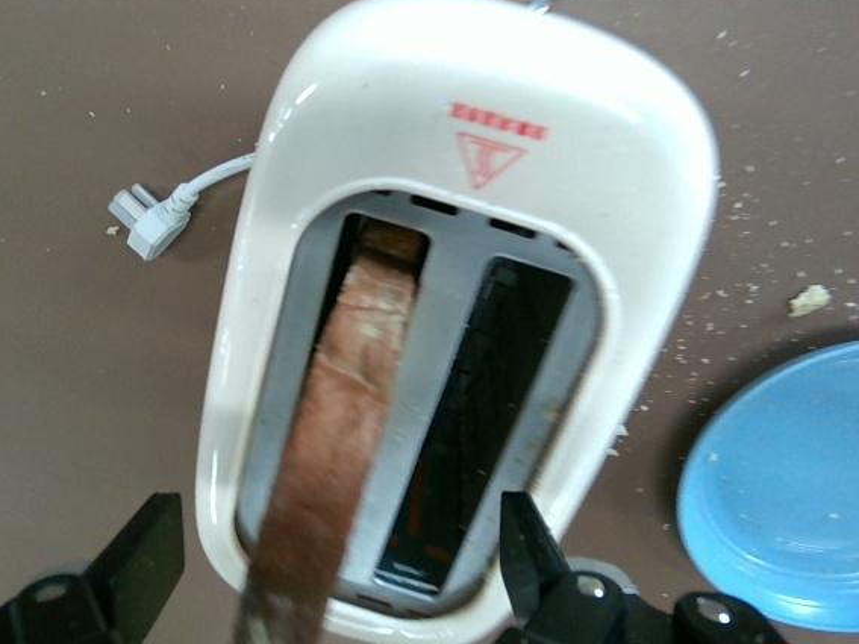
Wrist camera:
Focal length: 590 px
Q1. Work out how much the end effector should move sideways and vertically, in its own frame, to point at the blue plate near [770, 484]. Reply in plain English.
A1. The in-plane displacement from the gripper axis to the blue plate near [770, 484] amounts to 244 millimeters to the right and 72 millimeters down.

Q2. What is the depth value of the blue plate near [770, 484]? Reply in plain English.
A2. Relative to the camera, the blue plate sits at a depth of 348 millimeters.

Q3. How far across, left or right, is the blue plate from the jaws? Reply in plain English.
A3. Compared with the fingertips, the blue plate sits off to the side by 244 millimeters to the right.

